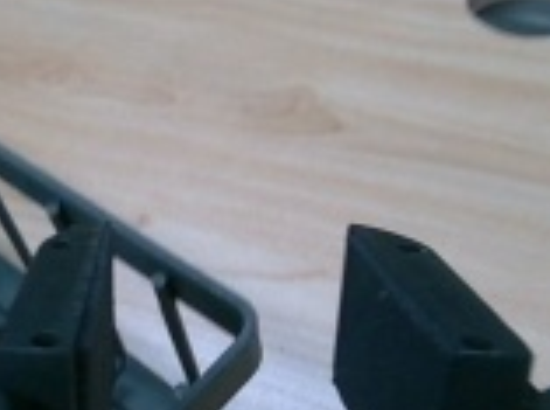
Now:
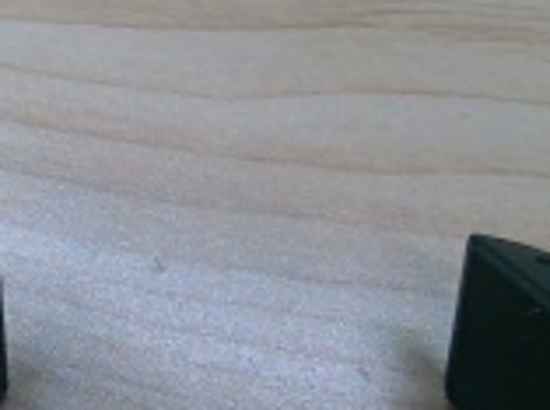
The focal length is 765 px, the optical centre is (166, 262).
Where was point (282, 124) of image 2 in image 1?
out of view
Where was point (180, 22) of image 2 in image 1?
out of view
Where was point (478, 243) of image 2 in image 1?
on the gripper
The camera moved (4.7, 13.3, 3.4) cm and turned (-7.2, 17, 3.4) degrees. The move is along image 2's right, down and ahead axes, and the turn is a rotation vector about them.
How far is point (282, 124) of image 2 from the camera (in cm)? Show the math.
Same point in image 1: out of view, so can't triangulate
Depth ≈ 12.8 cm
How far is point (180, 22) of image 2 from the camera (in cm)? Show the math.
Same point in image 1: out of view, so can't triangulate
Depth ≈ 13.9 cm
